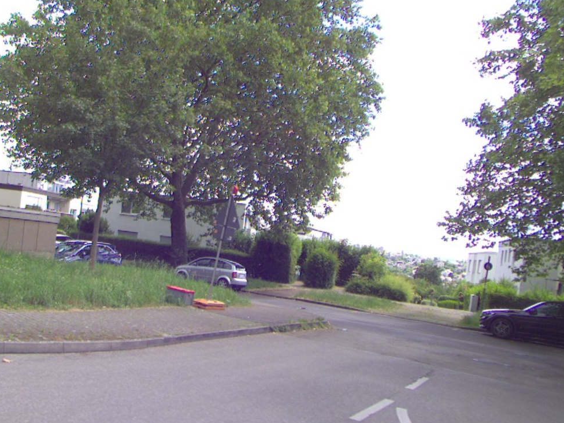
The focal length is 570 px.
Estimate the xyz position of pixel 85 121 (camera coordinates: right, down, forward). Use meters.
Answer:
(-4.84, -2.16, 13.67)

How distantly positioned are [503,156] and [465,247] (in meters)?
4.39

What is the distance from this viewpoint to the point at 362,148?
32.9m

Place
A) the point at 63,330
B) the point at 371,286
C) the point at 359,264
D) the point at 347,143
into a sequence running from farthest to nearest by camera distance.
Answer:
the point at 359,264 → the point at 371,286 → the point at 347,143 → the point at 63,330

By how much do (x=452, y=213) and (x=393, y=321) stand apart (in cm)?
754

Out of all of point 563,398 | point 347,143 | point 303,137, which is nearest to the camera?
point 563,398

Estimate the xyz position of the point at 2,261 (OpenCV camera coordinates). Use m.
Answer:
(-5.70, 0.97, 10.95)

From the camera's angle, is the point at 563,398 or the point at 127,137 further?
the point at 127,137

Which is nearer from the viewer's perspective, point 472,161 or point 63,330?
point 63,330

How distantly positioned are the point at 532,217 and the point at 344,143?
1172 cm

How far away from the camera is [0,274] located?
943 cm

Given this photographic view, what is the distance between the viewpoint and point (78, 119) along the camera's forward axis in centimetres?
1308

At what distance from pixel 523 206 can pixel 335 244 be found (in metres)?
19.6

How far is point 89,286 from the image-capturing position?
35.8 feet

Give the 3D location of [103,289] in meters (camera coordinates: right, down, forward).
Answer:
(-3.59, 1.50, 11.04)

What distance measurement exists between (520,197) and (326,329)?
1192cm

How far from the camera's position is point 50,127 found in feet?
41.9

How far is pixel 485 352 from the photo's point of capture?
1640cm

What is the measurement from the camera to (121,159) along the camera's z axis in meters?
14.1

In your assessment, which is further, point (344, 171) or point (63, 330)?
point (344, 171)

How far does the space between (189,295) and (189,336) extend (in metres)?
4.40

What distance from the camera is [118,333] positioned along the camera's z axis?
831 centimetres

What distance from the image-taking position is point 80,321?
8.73 meters
